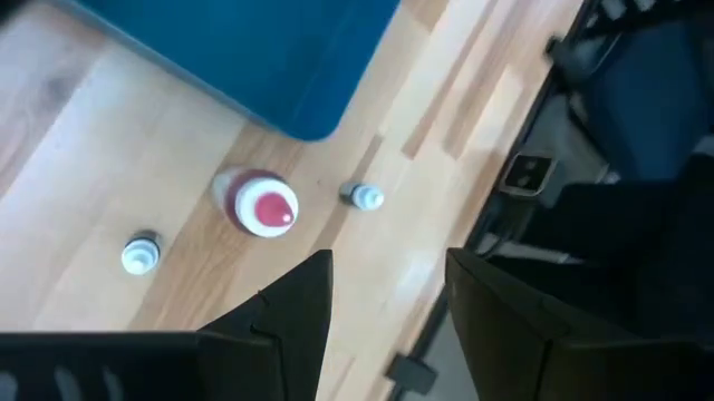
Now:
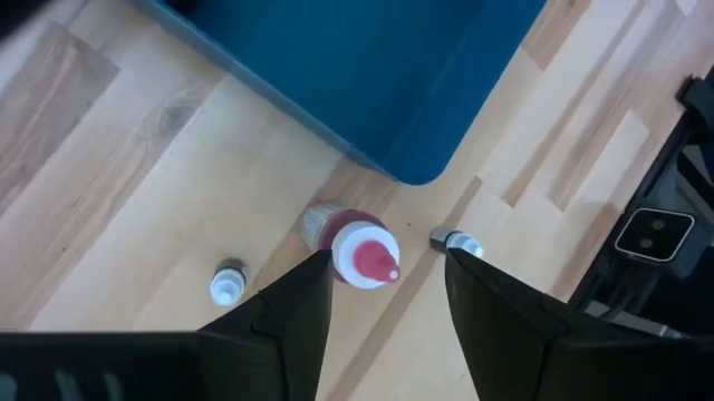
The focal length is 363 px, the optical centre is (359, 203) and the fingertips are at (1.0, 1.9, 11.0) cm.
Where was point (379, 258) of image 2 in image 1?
[277, 208]
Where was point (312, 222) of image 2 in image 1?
[220, 185]
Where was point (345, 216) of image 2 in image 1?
[245, 175]
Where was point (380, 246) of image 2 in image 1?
[276, 197]
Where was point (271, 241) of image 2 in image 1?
[183, 208]
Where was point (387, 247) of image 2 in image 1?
[283, 198]
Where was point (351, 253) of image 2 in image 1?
[251, 207]
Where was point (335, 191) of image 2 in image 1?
[243, 155]
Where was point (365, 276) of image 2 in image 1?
[266, 225]
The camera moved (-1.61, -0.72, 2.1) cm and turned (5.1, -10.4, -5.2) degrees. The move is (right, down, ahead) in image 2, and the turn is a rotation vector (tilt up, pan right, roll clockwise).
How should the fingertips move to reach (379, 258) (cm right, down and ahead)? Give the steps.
Same point in image 1: (277, 208)
Lens distortion: small
Without the rotation = (277, 208) rotated by (-5.1, 10.4, 5.2) degrees = (342, 236)
Parallax in x = 342 − 379 = -37 px
Pixels from centre = 342 − 359 = -17 px
Depth = (focal length × move right − pixels from centre × move ahead) ÷ parallax = (363 × (-1.61) − (-17) × 2.1) ÷ (-37) = (-584.43 − (-35.7)) ÷ (-37) = -548.73 ÷ (-37) = 14.8 cm
Right of the camera = (x − centre x) × depth ÷ focal length = (379 − 359) × 14.8 ÷ 363 = 0.8 cm
Down from the camera = (y − centre y) × depth ÷ focal length = (258 − 203) × 14.8 ÷ 363 = 2.2 cm
From the fingertips = (right, down, depth) − fingertips = (0.8, 2.2, 14.8) − (1.0, 1.9, 11.0) = (-0.2, 0.3, 3.8) cm
Between the fingers? no
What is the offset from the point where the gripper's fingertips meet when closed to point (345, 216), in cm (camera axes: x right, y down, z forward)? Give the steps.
Same point in image 1: (245, 175)
Lens distortion: small
Without the rotation = (245, 175) rotated by (-5.1, 10.4, 5.2) degrees = (316, 201)
Parallax in x = 316 − 345 = -29 px
Pixels from centre = 316 − 359 = -43 px
Depth = (focal length × move right − pixels from centre × move ahead) ÷ parallax = (363 × (-1.61) − (-43) × 2.1) ÷ (-29) = (-584.43 − (-90.3)) ÷ (-29) = -494.13 ÷ (-29) = 17.0 cm
Right of the camera = (x − centre x) × depth ÷ focal length = (345 − 359) × 17.0 ÷ 363 = -0.7 cm
Down from the camera = (y − centre y) × depth ÷ focal length = (216 − 203) × 17.0 ÷ 363 = 0.6 cm
From the fingertips = (right, down, depth) − fingertips = (-0.7, 0.6, 17.0) − (1.0, 1.9, 11.0) = (-1.7, -1.3, 6.0) cm
Between the fingers? no
